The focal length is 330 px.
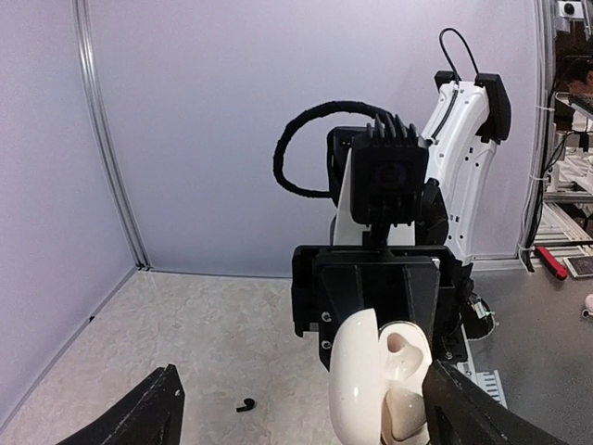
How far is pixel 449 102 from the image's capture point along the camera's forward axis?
1.153 feet

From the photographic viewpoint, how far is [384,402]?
101mm

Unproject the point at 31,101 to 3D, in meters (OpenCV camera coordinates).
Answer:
(-0.572, -0.260, 0.504)

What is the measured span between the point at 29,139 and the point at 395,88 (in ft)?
2.505

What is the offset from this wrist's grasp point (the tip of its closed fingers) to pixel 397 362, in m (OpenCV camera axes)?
(0.036, 0.002, 0.018)

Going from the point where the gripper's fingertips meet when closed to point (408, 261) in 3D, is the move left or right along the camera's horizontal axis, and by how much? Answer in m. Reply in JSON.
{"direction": "right", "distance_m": 0.059}

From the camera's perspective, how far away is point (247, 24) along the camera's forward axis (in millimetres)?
570

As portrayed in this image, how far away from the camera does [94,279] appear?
0.716 metres

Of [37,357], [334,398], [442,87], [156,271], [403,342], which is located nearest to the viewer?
[334,398]

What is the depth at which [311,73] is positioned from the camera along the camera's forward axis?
0.596 metres

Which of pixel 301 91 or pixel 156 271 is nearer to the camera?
pixel 301 91

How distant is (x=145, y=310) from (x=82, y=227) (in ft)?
0.847

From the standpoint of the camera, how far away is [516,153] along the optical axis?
1.889ft

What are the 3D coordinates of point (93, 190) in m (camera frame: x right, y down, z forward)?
(-0.519, -0.082, 0.719)

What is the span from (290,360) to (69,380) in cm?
44.3

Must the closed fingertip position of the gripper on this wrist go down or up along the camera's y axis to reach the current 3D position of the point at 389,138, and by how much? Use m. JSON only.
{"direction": "up", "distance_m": 0.088}

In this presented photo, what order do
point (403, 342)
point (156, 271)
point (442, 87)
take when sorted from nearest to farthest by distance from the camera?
1. point (403, 342)
2. point (442, 87)
3. point (156, 271)

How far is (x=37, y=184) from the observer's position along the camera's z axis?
0.545 m

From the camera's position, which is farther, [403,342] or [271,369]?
[271,369]

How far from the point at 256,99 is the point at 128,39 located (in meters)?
0.362

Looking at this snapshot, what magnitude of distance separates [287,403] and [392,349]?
0.394 metres

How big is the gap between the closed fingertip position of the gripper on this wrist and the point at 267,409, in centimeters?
41.3

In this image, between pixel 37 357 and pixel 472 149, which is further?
pixel 37 357

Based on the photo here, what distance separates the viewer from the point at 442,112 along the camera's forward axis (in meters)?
0.350

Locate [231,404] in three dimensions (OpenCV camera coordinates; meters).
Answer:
(-0.102, 0.281, 0.447)

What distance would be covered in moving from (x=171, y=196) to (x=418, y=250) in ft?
2.350

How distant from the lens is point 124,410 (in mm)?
65
